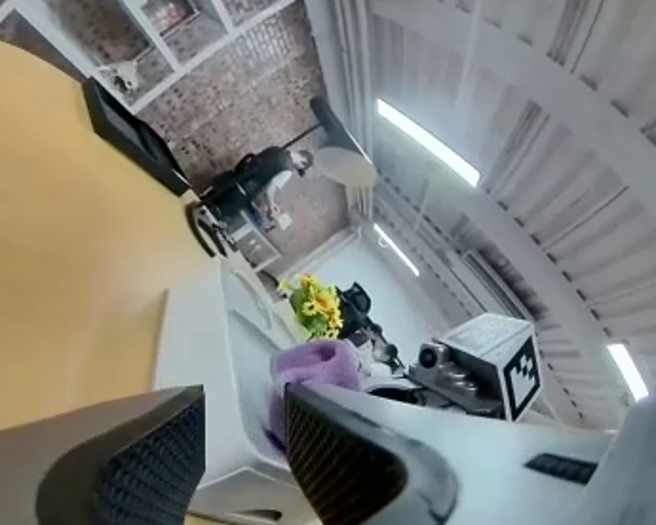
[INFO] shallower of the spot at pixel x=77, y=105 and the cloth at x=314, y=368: the cloth at x=314, y=368
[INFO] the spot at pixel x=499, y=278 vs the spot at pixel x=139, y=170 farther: the spot at pixel x=499, y=278
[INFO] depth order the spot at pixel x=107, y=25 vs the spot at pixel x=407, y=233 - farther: the spot at pixel x=407, y=233
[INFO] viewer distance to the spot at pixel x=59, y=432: 4.9cm
